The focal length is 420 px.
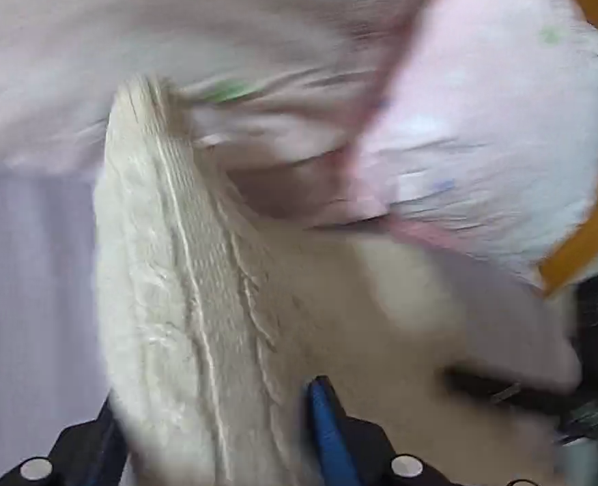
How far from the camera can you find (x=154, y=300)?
0.111 m

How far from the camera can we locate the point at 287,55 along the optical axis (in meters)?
0.237

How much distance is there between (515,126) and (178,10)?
0.315 metres

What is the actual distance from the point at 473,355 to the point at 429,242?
146 millimetres

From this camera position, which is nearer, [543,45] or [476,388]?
[476,388]

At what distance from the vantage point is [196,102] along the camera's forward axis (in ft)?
0.711

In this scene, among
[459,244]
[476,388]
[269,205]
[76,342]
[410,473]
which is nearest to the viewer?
[410,473]

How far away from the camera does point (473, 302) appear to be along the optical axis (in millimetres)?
437

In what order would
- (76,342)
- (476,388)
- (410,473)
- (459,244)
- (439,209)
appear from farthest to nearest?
(459,244) > (439,209) > (476,388) > (76,342) > (410,473)

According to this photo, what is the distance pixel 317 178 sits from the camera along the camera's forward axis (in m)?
0.315

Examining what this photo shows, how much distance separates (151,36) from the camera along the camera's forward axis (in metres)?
0.179

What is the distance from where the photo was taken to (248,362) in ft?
0.356

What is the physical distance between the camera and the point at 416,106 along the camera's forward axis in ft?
1.116

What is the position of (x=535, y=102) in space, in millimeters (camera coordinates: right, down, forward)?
(235, -140, 348)

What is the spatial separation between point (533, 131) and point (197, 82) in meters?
0.327

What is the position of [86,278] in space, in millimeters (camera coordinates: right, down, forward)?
(-100, 16, 180)

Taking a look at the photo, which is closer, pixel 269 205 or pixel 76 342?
pixel 76 342

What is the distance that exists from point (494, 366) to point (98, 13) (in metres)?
0.418

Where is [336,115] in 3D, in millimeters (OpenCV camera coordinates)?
(30, -95, 305)

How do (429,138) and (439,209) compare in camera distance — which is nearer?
(429,138)

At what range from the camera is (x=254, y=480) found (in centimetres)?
9.0

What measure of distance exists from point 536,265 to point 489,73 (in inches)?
14.98
